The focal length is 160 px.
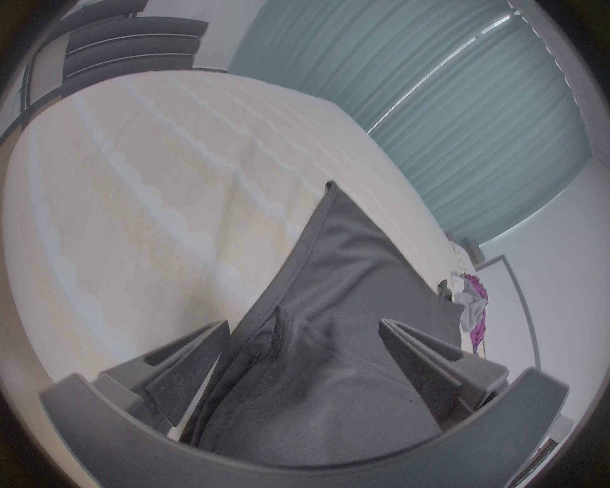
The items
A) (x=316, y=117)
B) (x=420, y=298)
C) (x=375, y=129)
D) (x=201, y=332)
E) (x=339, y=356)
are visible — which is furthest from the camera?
(x=375, y=129)

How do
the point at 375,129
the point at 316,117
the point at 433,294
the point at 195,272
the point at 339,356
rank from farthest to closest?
the point at 375,129, the point at 316,117, the point at 433,294, the point at 339,356, the point at 195,272

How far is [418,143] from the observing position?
1054 millimetres

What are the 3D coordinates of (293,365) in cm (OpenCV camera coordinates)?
(-0.7, 7.8, 9.2)

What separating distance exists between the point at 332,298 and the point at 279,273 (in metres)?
0.056

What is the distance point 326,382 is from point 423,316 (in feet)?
0.845

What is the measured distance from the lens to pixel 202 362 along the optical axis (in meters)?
0.057

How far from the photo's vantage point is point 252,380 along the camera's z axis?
0.073 m

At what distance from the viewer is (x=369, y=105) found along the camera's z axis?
1.015 metres

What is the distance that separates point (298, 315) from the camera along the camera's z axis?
11.8 cm

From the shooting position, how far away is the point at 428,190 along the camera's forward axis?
4.132ft

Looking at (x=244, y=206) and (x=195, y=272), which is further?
(x=244, y=206)

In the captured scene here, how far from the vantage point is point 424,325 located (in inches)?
9.36

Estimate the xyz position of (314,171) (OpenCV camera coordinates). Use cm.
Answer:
(1.4, -11.2, 24.0)

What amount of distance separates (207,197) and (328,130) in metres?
0.447

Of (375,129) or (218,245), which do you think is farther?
(375,129)

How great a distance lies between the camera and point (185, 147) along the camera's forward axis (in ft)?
0.415

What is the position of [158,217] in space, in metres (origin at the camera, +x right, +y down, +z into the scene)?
(-0.099, -0.018, 0.088)

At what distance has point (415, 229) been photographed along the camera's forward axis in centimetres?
46.7

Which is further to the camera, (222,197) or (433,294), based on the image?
(433,294)

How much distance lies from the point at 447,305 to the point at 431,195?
1.342 m

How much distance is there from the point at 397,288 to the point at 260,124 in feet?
1.096

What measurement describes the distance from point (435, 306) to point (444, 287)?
0.116m
